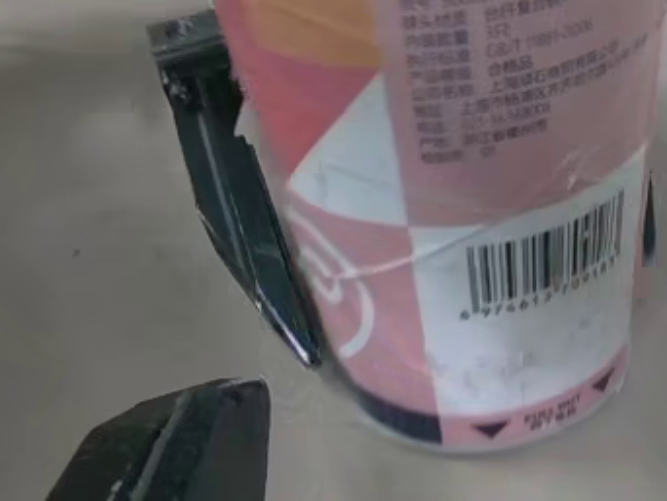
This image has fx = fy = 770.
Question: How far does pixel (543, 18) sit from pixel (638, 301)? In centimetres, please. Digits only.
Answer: 7.9

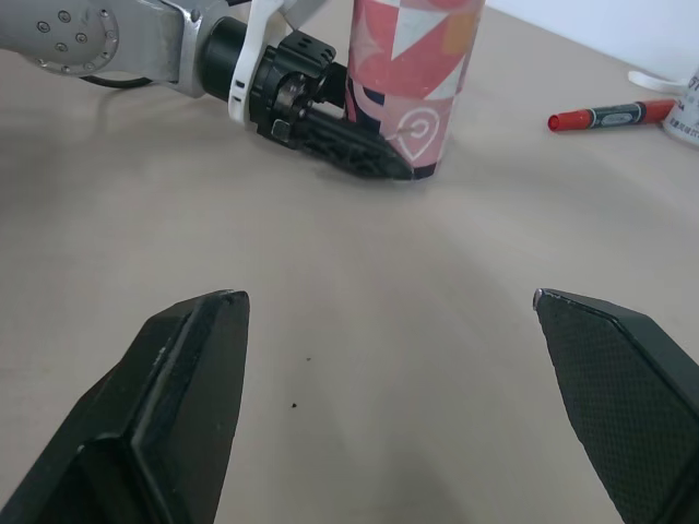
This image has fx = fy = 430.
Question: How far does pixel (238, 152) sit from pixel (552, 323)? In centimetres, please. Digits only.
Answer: 23.6

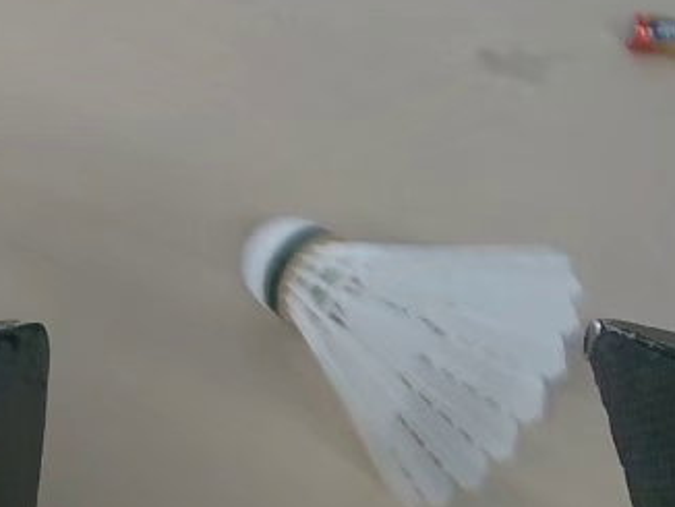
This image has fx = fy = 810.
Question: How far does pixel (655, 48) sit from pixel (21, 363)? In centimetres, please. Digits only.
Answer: 31.7

